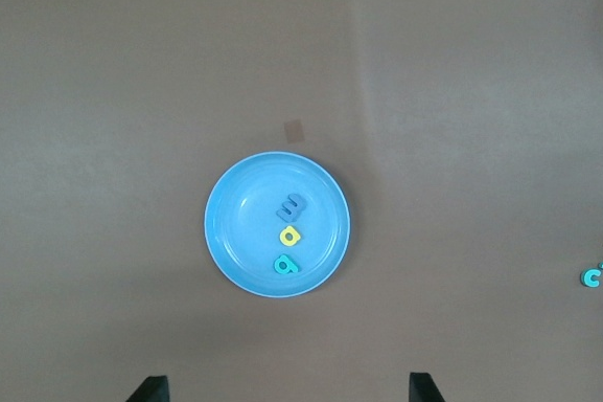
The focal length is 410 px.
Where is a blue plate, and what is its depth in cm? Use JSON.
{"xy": [273, 192], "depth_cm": 56.6}
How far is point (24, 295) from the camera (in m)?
0.599
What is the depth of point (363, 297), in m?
0.579
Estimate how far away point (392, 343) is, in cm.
58.4
